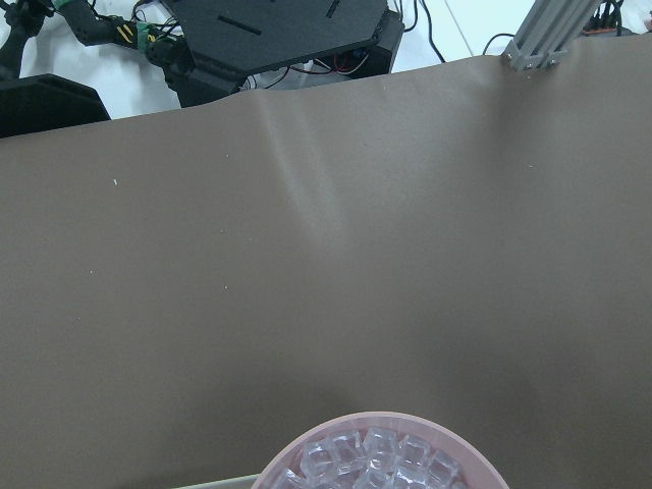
Estimate how far from the lens point 237,311 is.
1) 13.7 cm
2) 43.8 cm
3) 24.5 cm
4) 7.6 cm
=> 2
In this picture, how far from the camera is point 104,399?
1) 39.8 cm
2) 72.3 cm
=> 1
depth of point 504,431
1) 9.4 cm
2) 19.9 cm
3) 42.2 cm
4) 89.5 cm
=> 3
Let me know the depth of point 362,209.
1) 86.6 cm
2) 153.3 cm
3) 48.9 cm
=> 3
Find the distance between point 150,206 and the camera.
1) 46.7 cm
2) 114.0 cm
3) 29.9 cm
4) 73.0 cm
=> 1
distance from camera to point 283,162?
1) 70.0 cm
2) 35.7 cm
3) 25.4 cm
4) 50.0 cm
=> 4
